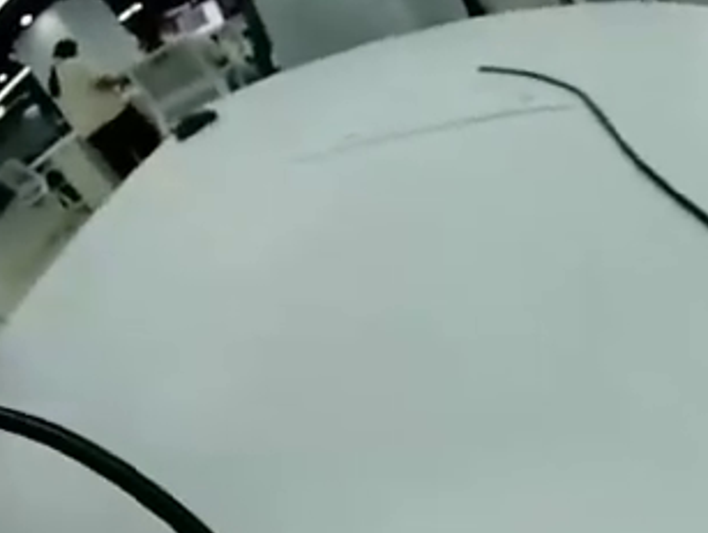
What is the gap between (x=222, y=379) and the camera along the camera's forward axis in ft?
0.937

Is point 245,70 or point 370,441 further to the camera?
point 245,70

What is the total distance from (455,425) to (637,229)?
173 millimetres

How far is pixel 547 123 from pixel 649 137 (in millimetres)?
97

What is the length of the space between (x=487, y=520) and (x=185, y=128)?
94.1cm

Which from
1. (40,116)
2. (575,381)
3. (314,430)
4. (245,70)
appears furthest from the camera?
(40,116)

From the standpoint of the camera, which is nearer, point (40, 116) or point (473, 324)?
point (473, 324)

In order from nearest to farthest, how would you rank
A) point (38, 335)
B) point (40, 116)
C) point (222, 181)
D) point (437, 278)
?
point (437, 278), point (38, 335), point (222, 181), point (40, 116)

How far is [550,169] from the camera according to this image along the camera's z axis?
348 mm

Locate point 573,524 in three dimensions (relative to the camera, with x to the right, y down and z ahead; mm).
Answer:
(85, 87, 149)

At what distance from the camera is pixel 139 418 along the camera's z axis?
28.5 centimetres

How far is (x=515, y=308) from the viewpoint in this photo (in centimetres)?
24.8

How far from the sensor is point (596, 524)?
0.479ft

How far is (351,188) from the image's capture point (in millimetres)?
432

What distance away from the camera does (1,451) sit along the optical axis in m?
0.322

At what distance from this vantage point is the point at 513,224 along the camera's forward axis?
30.6cm

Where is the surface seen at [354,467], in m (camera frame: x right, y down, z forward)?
(0.002, 0.088, 0.203)

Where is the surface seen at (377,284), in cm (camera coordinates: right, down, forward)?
(1.4, 1.1, 30.6)

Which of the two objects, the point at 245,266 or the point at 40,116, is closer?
the point at 245,266

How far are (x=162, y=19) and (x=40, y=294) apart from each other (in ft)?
11.414

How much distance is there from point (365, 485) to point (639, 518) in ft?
0.384

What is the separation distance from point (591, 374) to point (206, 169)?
0.605 metres

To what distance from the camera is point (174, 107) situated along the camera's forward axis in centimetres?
289.1
